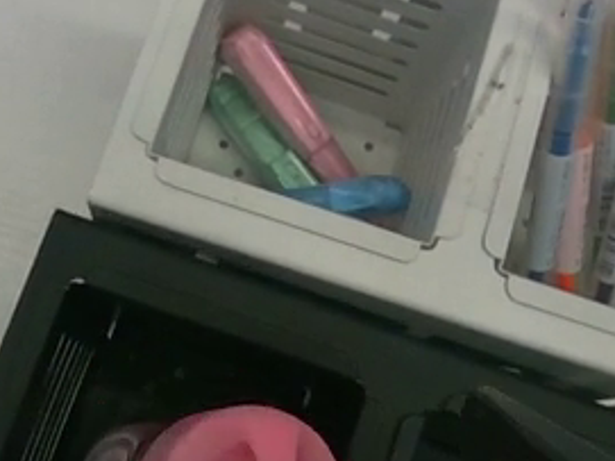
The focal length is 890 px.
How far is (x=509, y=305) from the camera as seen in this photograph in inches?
8.77

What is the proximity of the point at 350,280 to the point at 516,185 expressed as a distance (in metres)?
0.050

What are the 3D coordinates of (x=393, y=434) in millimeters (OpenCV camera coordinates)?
(20, 49, 211)

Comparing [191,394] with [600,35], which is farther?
[191,394]

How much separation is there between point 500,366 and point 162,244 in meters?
0.090

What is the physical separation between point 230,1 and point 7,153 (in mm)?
123

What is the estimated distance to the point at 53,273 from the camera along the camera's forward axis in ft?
0.689

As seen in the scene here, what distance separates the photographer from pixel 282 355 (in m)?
0.215

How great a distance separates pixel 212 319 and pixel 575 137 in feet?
0.372

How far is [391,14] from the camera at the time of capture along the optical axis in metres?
0.274

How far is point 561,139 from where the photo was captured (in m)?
0.250

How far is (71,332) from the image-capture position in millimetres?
228

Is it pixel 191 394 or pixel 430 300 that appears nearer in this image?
pixel 430 300

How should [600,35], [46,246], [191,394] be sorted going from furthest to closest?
1. [191,394]
2. [600,35]
3. [46,246]

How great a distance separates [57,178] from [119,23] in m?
0.070

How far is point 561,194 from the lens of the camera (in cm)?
26.2

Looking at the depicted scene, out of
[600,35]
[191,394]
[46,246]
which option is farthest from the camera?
[191,394]

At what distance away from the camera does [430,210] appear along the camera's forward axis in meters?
0.238

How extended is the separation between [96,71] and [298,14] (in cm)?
11.0

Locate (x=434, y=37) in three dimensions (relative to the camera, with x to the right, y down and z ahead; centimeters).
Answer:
(3.8, -5.8, 27.7)

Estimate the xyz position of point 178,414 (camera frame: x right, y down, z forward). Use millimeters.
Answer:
(-47, 67, 315)

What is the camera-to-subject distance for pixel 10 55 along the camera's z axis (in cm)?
35.8
